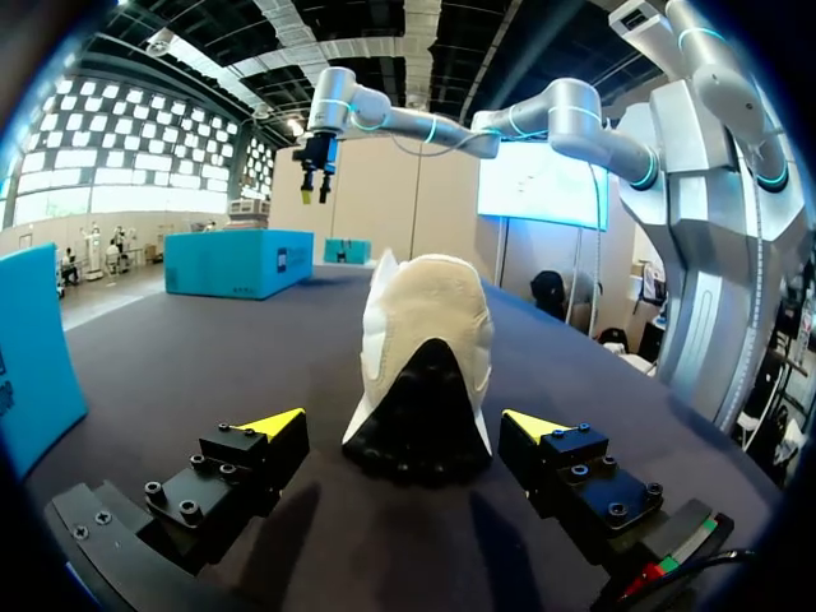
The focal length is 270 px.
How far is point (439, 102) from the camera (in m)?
4.871
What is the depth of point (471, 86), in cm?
404.9
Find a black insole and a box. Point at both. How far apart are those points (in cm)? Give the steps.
Black insole: pixel (421, 436), depth ≈ 12.6 cm
Box: pixel (341, 251), depth ≈ 175.2 cm
Offset across the image ≈ 64.5 cm
Depth offset = 175.2 − 12.6 = 162.6 cm
Total distance = √(offset across the image² + depth offset²) = √(64.5² + 162.6²) = 174.9 cm
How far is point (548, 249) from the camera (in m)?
2.148
